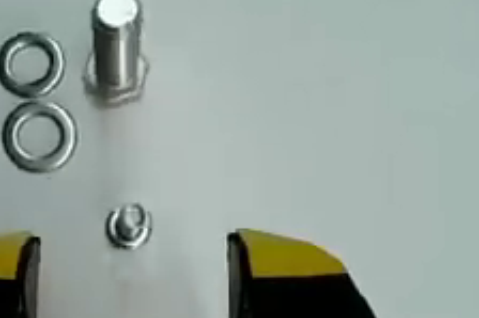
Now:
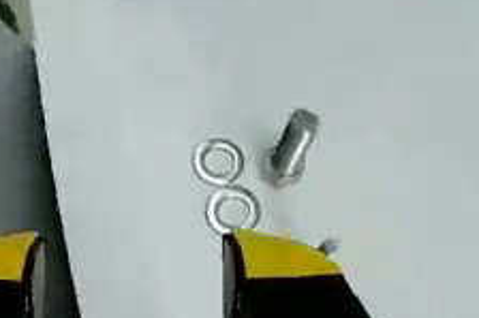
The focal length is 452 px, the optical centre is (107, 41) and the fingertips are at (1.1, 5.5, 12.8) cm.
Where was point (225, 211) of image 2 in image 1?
[29, 132]
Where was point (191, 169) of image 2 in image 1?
out of view
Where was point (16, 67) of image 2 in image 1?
out of view
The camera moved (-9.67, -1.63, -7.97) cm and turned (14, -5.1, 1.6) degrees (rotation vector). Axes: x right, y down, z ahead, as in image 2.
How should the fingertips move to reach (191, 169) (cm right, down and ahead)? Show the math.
In image 1: out of view, so can't triangulate
Depth by eye ≈ 30.1 cm
Right of the camera ≈ 5.8 cm
Down from the camera ≈ 8.9 cm
Offset = (right, down, depth) - fingertips = (5.8, 8.9, 30.1) - (1.1, 5.5, 12.8) = (4.7, 3.4, 17.3) cm
If I closed now, would that point be between the fingertips? no
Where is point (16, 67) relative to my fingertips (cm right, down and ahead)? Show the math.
In image 1: out of view, so can't triangulate
Depth by eye ≈ 37.3 cm
Right of the camera ≈ -7.7 cm
Down from the camera ≈ 2.2 cm
Offset = (right, down, depth) - fingertips = (-7.7, 2.2, 37.3) - (1.1, 5.5, 12.8) = (-8.8, -3.3, 24.5) cm
If I closed now, would that point be between the fingertips? no
